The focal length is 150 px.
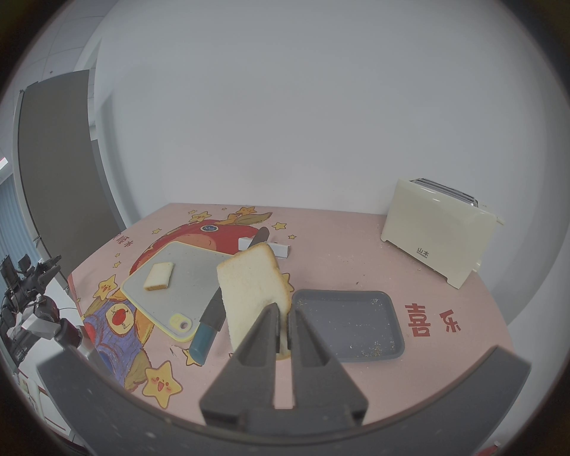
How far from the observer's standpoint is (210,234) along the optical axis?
41.7 centimetres

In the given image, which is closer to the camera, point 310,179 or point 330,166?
point 330,166

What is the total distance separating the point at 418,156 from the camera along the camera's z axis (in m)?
0.349

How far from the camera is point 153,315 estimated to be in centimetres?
19.6

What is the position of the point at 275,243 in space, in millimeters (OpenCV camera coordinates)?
(-20, 34, 327)

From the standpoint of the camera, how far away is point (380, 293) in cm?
21.6

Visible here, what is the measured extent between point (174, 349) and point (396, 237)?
1.555 feet

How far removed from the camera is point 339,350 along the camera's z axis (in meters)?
0.158

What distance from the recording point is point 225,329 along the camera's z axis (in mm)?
192

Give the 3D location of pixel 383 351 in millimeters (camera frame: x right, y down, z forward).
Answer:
(131, 163, 147)

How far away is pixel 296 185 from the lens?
0.501 m

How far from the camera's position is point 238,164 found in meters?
0.511

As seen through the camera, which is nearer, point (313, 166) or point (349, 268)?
point (349, 268)

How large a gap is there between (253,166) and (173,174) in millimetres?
421

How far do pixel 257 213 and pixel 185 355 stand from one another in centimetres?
43.7

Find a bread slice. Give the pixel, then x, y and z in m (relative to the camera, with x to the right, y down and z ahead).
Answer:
(251, 289), at (-0.021, 0.040, 0.094)

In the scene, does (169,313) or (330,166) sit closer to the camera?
(169,313)

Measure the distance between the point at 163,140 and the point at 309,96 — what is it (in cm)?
63.6
